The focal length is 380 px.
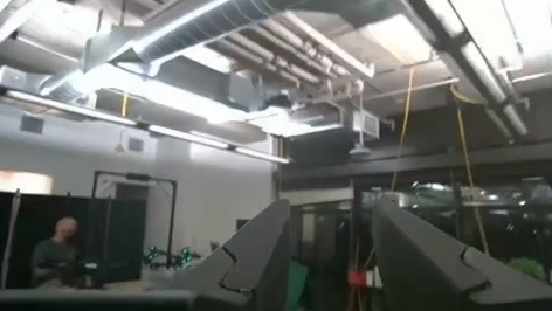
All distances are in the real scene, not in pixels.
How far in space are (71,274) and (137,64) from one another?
1913mm

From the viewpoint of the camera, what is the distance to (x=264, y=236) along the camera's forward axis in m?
0.080

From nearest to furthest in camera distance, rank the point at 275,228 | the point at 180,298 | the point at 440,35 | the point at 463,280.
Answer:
the point at 180,298, the point at 463,280, the point at 275,228, the point at 440,35

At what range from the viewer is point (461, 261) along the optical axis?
6.7cm

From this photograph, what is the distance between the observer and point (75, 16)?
3.395 meters

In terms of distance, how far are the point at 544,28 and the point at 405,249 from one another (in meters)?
4.001

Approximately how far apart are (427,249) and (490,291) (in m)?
0.017

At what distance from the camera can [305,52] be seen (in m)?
3.579

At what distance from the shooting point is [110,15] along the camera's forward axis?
335.3 centimetres

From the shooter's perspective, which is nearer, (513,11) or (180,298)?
(180,298)

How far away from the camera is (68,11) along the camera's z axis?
3.330 metres

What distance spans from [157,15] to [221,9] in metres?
0.721

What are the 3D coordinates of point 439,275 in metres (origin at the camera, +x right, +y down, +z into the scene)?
(0.029, 0.021, 0.066)

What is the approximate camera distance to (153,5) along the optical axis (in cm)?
304.2

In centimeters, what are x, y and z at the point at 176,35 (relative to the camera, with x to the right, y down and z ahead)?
(-70.1, -84.6, 270.6)

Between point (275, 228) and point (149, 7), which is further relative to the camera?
point (149, 7)

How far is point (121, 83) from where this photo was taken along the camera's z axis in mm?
3530

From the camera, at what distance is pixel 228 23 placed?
8.112 ft

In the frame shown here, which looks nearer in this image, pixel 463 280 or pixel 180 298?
pixel 180 298

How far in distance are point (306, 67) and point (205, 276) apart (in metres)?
4.014

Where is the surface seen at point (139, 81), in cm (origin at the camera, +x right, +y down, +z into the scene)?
(-122.0, -66.9, 347.8)

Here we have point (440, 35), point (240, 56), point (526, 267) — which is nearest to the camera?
point (526, 267)
